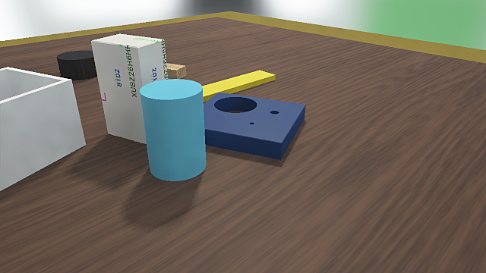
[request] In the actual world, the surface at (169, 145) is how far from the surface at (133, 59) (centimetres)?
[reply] 7.9
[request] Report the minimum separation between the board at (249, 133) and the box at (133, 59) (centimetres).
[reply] 1.2
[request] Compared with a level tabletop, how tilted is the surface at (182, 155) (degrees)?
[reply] 90
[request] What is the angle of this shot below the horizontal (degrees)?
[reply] 27
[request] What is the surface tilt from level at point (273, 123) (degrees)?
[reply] 0
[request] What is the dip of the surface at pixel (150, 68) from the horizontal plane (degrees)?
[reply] 90
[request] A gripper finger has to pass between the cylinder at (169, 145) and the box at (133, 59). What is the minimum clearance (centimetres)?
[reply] 2.1
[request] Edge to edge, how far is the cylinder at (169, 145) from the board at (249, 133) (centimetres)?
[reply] 1.6
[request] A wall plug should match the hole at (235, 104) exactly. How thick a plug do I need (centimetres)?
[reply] 4.2
